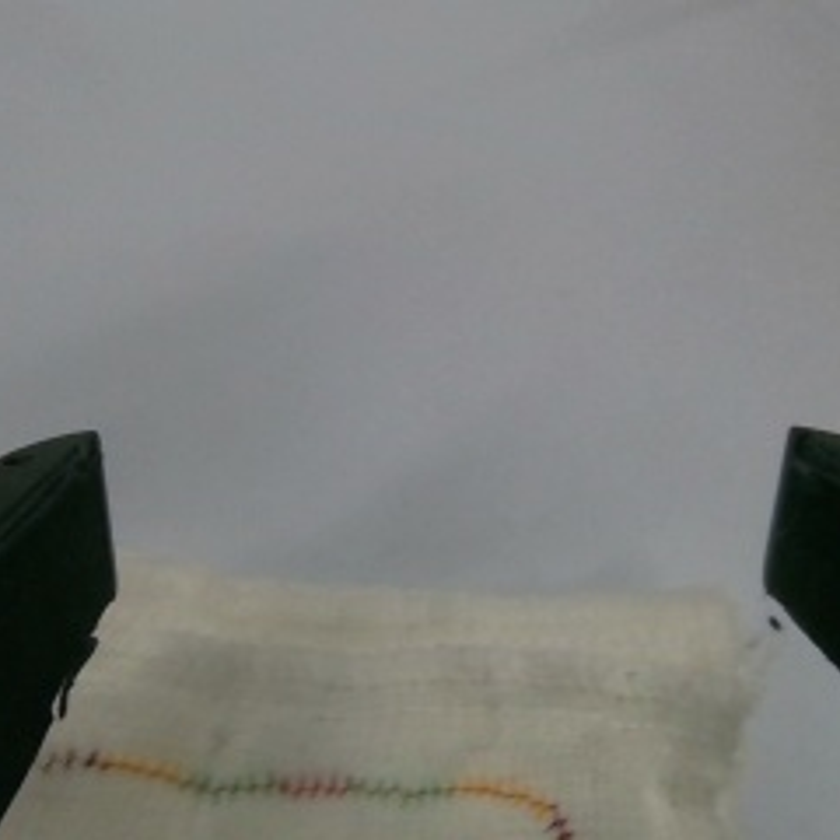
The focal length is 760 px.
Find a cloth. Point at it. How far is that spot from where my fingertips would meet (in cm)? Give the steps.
Where the fingertips would meet: at (426, 470), depth ≈ 11.4 cm
Cloth: at (295, 708), depth ≈ 15.0 cm
Forward = object depth - fingertip depth = 15.0 - 11.4 = 3.6 cm
Right of the fingertips ≈ -2.3 cm
Down from the fingertips ≈ 5.0 cm
Distance = √(forward² + right² + down²) = √(3.6² + (-2.3)² + 5.0²) = 6.6 cm
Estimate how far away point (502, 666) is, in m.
0.158
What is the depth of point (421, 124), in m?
0.250
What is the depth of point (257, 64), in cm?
26.1
